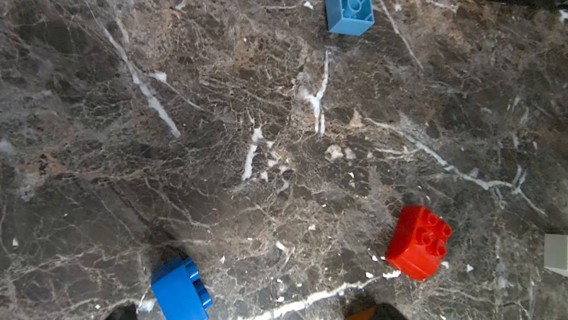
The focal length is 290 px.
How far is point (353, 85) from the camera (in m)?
0.249
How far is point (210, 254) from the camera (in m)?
0.192
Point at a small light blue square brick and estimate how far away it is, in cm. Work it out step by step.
Location: (348, 0)
Edge pixels: (326, 11), (372, 5)
Size in the image = sqrt((372 - 326)^2 + (11 - 5)^2) = 46 px
Real size ≈ 3.9 cm
Depth = focal length * real size / size in the image = 290 * 3.9 / 46 = 24.6 cm
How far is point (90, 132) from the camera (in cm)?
18.1
